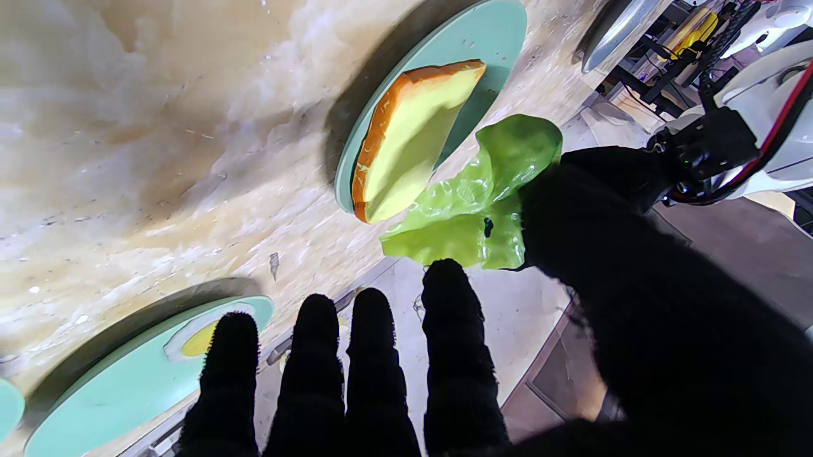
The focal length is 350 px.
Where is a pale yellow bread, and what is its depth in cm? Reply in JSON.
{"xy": [422, 102], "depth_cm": 22.0}
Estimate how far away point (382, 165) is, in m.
0.242
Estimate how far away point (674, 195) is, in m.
0.285
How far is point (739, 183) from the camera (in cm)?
26.0
